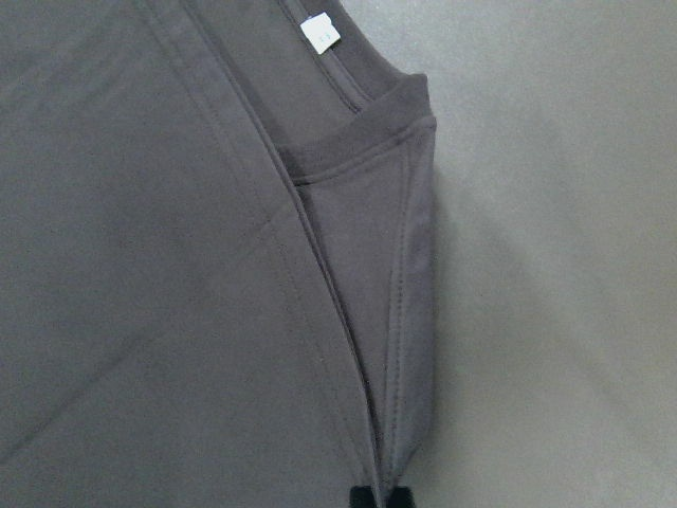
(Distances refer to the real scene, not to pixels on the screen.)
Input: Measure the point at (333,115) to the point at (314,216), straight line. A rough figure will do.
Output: It's about 5 cm.
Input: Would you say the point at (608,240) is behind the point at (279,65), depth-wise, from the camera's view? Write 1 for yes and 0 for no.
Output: 0
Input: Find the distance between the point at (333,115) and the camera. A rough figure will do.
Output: 23 cm, roughly.
